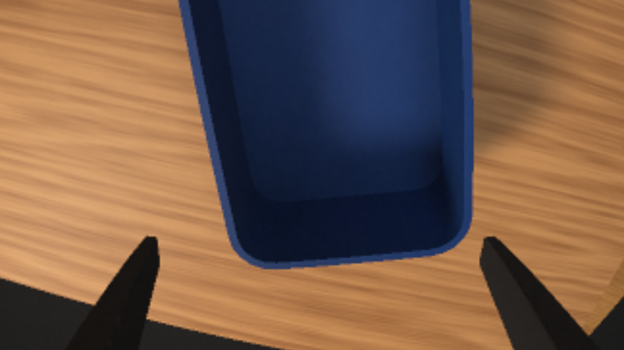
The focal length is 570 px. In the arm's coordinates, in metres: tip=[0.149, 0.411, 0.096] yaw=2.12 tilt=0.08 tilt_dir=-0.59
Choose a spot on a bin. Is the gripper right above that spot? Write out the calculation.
Bin: pixel (332, 58)
Spot straight below the gripper: (325, 61)
Offset right in the image ~ 0.003 m
Offset up in the image ~ 0.002 m
Image right, in the arm's axes = (cos(yaw), sin(yaw)) = (cos(2.12), sin(2.12)) = (-0.522, 0.853)
Image up, in the arm's axes = (-sin(yaw), cos(yaw)) = (-0.853, -0.522)
Move = offset right * image right + offset up * image up = 0.003 * (-0.522, 0.853) + 0.002 * (-0.853, -0.522) = (-0.003, 0.002) m
Goal = tip + move = (0.149, 0.411) + (-0.003, 0.002) = (0.146, 0.413) m
Distance to move = sqrt((-0.003)**2 + 0.002**2) = 0.004 m
Lined up (within 0.02 m)? 0.004 < 0.02, so yes
